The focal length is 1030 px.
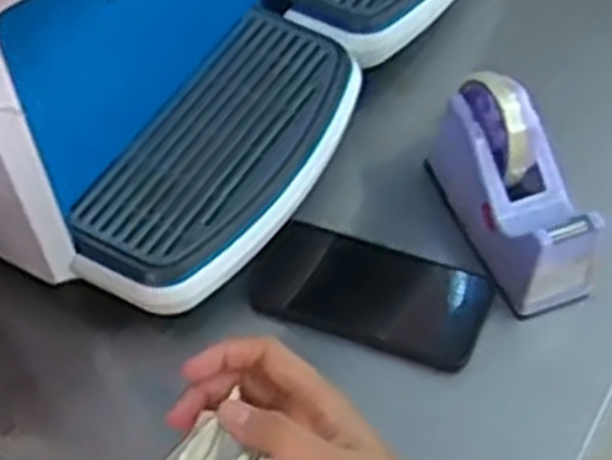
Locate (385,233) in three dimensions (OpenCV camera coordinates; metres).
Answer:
(0.067, 0.004, 0.866)

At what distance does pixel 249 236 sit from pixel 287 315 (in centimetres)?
7.5

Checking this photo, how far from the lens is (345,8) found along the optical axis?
833 mm

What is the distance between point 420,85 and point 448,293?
26.5 centimetres

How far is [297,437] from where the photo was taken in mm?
446

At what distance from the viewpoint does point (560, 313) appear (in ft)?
2.48

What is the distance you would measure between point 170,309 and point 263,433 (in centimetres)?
27.8

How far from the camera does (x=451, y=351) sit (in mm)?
725

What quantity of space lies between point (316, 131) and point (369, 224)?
0.427ft

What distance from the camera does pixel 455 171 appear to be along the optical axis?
77.9 cm

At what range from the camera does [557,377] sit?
737 millimetres

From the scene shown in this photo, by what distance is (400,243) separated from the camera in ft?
2.79

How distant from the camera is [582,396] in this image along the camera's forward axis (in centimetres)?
72.9

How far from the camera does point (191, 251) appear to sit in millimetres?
706

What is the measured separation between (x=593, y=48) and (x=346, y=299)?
361 mm

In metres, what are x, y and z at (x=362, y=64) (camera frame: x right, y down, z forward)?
(0.045, -0.129, 0.831)

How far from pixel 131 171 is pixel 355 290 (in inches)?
7.35

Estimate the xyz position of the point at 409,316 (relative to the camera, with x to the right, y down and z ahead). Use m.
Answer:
(0.075, 0.063, 0.744)
